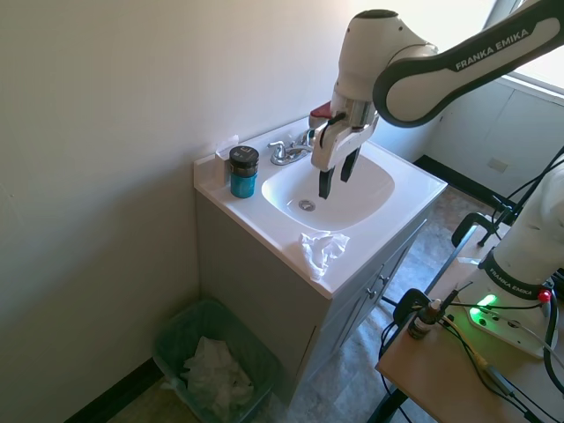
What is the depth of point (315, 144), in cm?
62.5
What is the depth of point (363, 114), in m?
0.614
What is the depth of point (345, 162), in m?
0.771
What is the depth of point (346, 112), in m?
0.616
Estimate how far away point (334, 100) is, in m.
0.626
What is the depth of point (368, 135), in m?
0.736
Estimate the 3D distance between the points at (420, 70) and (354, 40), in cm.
13.3
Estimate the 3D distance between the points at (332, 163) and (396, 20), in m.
0.247
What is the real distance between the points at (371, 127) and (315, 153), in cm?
17.3
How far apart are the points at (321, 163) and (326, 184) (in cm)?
8.6
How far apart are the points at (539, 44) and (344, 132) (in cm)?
29.2
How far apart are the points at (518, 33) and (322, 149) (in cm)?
30.9
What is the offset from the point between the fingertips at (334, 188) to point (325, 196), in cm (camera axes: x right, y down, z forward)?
-2.4, 1.9, -3.9
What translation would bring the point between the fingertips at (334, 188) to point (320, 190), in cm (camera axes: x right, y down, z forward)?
-3.6, 0.8, -3.9
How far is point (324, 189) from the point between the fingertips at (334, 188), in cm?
5.8
